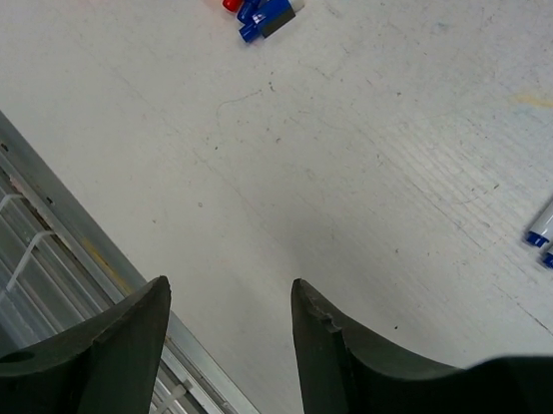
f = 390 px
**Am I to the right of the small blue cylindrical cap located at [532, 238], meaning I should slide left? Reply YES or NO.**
NO.

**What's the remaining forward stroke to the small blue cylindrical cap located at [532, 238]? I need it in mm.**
41mm.

